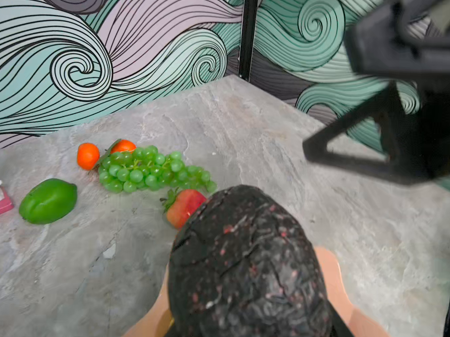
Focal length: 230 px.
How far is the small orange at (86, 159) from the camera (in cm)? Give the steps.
Real size ≈ 4.3 cm
Opposite edges: (85, 169), (90, 143)
Size in the image = sqrt((90 - 85)^2 + (169 - 143)^2) = 26 px
Distance = focal length * real size / size in the image = 230 * 4.3 / 26 = 38.0 cm
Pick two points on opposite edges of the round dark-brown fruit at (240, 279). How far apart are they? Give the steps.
Real size ≈ 5.0 cm
Opposite edges: (168, 279), (323, 279)
Size in the image = 323 - 168 = 155 px
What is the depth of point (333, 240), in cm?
37.3
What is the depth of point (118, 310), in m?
0.266
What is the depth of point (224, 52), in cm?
72.1
